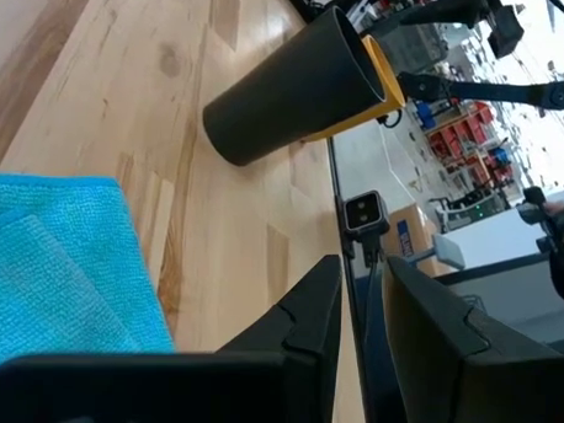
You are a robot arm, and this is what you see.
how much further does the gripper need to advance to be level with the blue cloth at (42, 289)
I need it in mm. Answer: 39 millimetres
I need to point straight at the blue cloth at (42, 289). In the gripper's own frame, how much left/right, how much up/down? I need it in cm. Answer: Left 12.5 centimetres / down 2.9 centimetres
